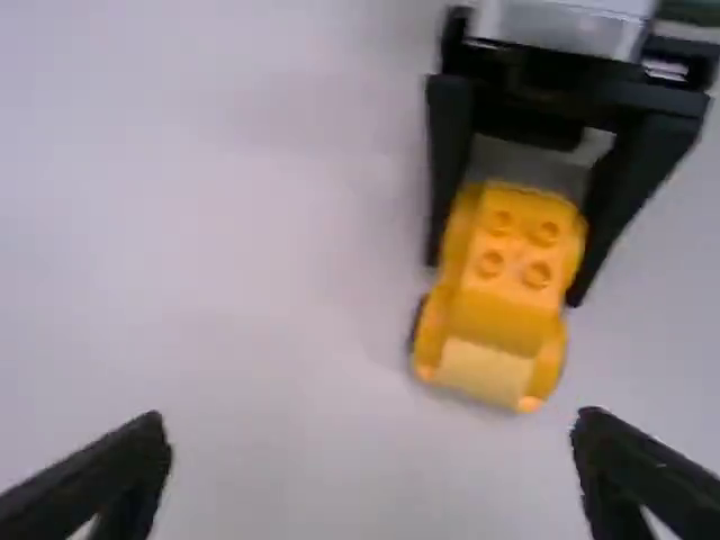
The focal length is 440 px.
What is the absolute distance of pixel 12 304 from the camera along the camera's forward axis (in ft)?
0.732

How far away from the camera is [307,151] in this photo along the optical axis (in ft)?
0.802

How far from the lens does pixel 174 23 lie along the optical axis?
0.284 m

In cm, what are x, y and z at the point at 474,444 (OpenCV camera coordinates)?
(4.5, 7.4, 18.9)

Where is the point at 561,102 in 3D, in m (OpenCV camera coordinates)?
(0.079, -0.070, 0.178)

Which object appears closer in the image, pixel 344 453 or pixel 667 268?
pixel 344 453

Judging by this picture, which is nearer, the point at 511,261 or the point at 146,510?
the point at 146,510

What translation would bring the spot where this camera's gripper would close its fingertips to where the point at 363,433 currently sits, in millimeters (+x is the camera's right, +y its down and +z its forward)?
(-3, 36, 98)

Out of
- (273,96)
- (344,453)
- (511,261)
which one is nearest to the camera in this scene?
(511,261)

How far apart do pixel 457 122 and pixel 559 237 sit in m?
0.061

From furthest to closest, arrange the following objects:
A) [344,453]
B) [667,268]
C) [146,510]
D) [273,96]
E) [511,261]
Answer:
1. [273,96]
2. [667,268]
3. [344,453]
4. [511,261]
5. [146,510]

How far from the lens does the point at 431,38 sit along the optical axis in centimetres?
26.8

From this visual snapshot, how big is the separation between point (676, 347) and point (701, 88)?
0.110 metres

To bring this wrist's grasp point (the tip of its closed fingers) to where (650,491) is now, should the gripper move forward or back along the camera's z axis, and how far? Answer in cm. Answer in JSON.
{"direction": "back", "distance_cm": 2.5}

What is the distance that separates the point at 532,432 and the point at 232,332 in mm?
145

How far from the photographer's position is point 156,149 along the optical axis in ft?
0.822

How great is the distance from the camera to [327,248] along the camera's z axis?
22.4 centimetres

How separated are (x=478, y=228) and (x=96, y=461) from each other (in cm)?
14.3

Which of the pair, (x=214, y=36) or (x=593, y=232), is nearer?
(x=593, y=232)

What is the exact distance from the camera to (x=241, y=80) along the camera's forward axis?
26.4 centimetres

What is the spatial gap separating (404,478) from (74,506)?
143 millimetres

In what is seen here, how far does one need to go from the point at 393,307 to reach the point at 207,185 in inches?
4.84

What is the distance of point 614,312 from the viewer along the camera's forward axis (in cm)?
20.5

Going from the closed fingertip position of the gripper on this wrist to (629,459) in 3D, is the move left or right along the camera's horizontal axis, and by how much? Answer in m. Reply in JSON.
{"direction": "right", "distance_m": 0.044}

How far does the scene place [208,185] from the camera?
241mm

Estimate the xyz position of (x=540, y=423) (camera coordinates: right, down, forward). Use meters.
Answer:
(0.074, 0.065, 0.191)

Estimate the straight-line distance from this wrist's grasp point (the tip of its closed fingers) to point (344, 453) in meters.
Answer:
0.106
